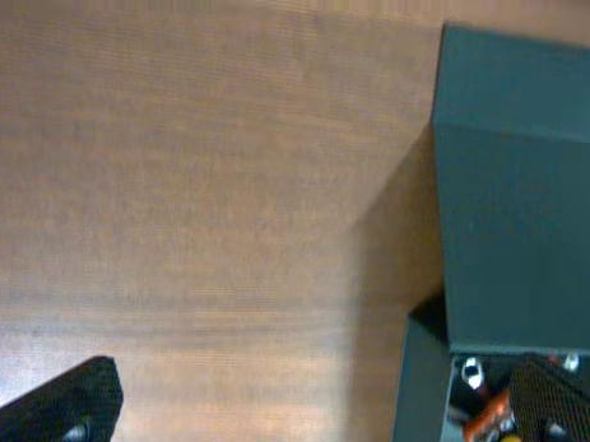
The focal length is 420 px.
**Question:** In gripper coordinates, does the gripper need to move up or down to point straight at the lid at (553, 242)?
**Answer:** Down

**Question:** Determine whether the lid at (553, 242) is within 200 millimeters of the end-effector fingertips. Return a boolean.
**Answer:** False

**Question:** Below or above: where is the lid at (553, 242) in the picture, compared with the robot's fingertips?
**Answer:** Above

